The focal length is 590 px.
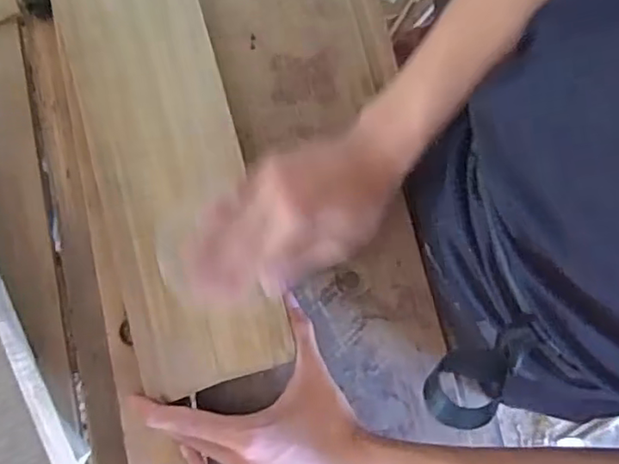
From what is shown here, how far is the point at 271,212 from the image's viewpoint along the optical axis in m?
0.42

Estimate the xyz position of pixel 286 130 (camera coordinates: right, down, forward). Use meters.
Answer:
(-0.020, -0.087, 0.498)

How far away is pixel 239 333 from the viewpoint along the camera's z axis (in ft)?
1.45

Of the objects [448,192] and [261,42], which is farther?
[261,42]

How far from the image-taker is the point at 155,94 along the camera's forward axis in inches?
18.14

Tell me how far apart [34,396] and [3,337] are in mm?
46

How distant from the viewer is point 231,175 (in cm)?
44.9

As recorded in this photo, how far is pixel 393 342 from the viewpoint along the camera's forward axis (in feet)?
1.61

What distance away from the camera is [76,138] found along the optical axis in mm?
486

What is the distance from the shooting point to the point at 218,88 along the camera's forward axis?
18.29 inches

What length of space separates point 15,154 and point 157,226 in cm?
15.7

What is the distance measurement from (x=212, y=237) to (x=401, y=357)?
18.0 cm

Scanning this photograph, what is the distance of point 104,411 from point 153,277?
0.13m

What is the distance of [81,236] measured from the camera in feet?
1.62

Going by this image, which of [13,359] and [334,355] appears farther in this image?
[334,355]

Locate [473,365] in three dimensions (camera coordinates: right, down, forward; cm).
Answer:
(10.3, 8.4, 39.4)

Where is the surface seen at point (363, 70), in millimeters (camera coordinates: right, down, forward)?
(47, -142, 516)

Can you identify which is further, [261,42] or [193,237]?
[261,42]

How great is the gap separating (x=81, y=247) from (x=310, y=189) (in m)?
0.22

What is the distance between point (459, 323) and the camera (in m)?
0.49

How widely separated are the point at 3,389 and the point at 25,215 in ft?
0.52
